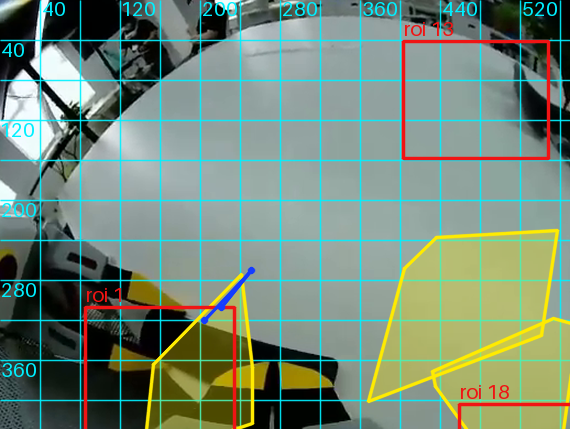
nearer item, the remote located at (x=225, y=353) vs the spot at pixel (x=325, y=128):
The remote located at (x=225, y=353)
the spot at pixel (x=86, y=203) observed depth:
0.349 m
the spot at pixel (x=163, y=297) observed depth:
0.154 m
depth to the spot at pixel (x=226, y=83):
0.416 m
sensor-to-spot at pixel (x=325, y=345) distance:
0.128 m
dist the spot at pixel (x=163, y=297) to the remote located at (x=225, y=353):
0.067 m
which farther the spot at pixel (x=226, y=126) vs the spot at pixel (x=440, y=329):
The spot at pixel (x=226, y=126)
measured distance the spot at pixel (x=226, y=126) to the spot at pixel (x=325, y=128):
0.141 m
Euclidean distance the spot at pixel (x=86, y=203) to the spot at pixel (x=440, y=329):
0.570 m
